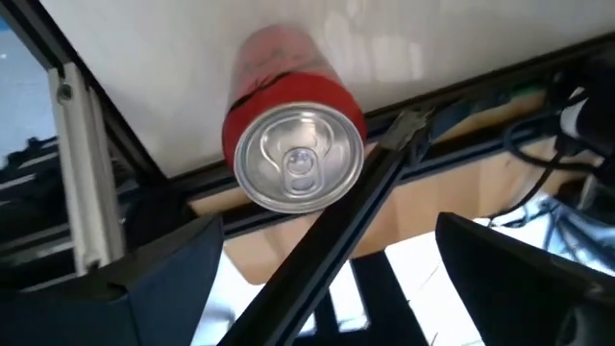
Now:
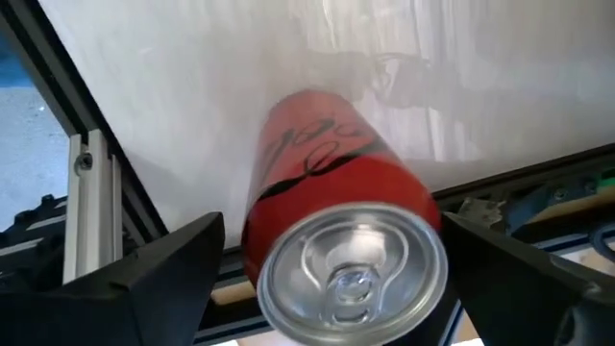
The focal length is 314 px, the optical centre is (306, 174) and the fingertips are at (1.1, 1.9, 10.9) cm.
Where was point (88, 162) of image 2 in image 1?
[68, 94]
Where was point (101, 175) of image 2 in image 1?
[82, 105]
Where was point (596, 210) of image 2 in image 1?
[511, 119]
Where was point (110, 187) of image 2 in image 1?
[92, 117]
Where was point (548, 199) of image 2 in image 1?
[468, 109]
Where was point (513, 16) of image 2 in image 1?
out of view
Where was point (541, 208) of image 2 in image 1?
[462, 117]
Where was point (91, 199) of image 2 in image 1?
[78, 128]
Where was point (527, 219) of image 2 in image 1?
[449, 127]
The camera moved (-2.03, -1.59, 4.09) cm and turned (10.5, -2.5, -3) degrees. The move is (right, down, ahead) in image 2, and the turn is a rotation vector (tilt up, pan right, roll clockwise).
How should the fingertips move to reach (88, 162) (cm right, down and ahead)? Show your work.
In image 1: (68, 94)
Lens distortion: small, but the shift is too small to rely on once the turn is undone
Depth by eye ≈ 18.8 cm
Right of the camera = (x − centre x) × depth ÷ focal length = (88 − 306) × 18.8 ÷ 314 = -13.1 cm
Down from the camera = (y − centre y) × depth ÷ focal length = (162 − 174) × 18.8 ÷ 314 = -0.7 cm
From the fingertips = (right, down, depth) − fingertips = (-13.1, -0.7, 18.8) − (1.1, 1.9, 10.9) = (-14.2, -2.6, 7.9) cm
Is that point where the fingertips would close? no
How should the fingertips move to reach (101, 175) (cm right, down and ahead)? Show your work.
In image 1: (82, 105)
Lens distortion: small, but the shift is too small to rely on once the turn is undone
Depth by eye ≈ 18.4 cm
Right of the camera ≈ -12.2 cm
Down from the camera ≈ 0.1 cm
From the fingertips = (right, down, depth) − fingertips = (-12.2, 0.1, 18.4) − (1.1, 1.9, 10.9) = (-13.3, -1.8, 7.5) cm
Is that point where the fingertips would close? no
